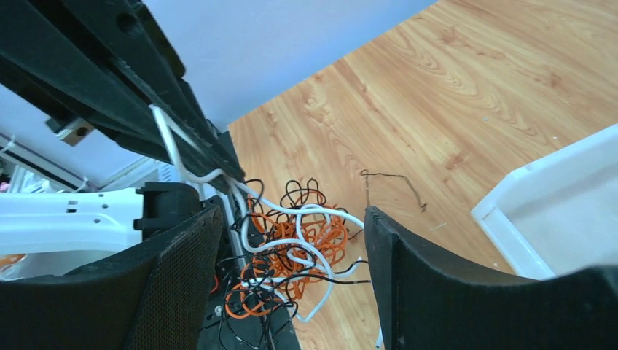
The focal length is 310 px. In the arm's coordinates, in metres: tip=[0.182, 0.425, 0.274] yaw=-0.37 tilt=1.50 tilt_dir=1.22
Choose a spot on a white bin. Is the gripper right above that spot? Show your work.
White bin: pixel (546, 215)
Where the gripper would land: (379, 321)
Gap right in the picture ≈ 0.198 m
Gap up in the picture ≈ 0.093 m
Picture right, in the arm's axes = (cos(yaw), sin(yaw)) = (cos(-0.37), sin(-0.37)) = (0.932, -0.362)
Picture up, in the arm's axes = (-sin(yaw), cos(yaw)) = (0.362, 0.932)
Move = gap right × picture right + gap up × picture up = 0.198 × (0.932, -0.362) + 0.093 × (0.362, 0.932) = (0.218, 0.015) m
Target = tip + move = (0.182, 0.425) + (0.218, 0.015) = (0.400, 0.440) m
Distance to move = √(0.218² + 0.015²) = 0.219 m
Lined up (within 0.02 m)? 0.219 ≥ 0.02, so no
